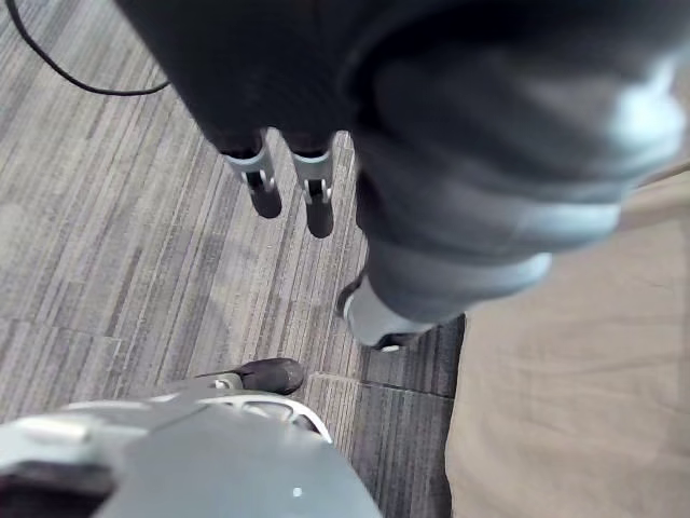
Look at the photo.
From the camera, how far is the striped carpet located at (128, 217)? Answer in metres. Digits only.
0.523

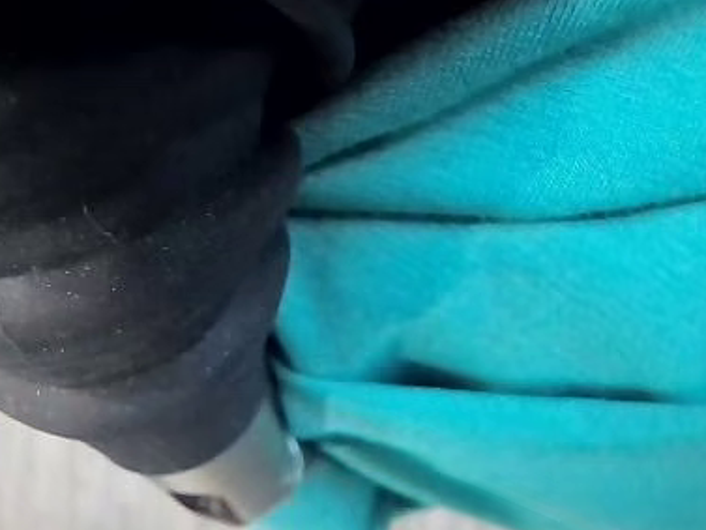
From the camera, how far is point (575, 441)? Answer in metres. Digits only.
0.101

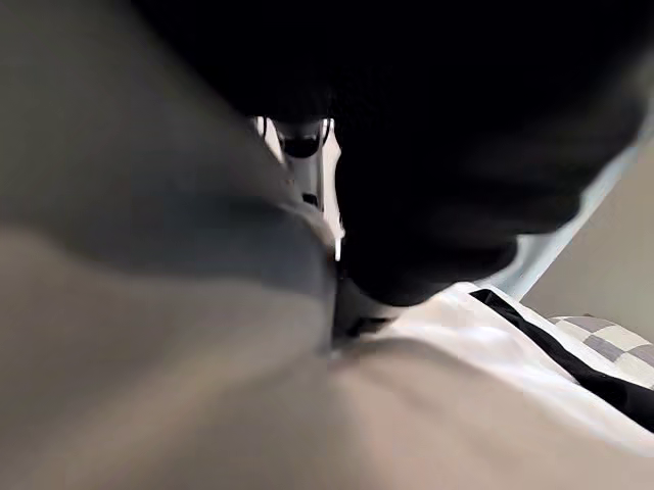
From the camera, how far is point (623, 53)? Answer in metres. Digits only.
0.045

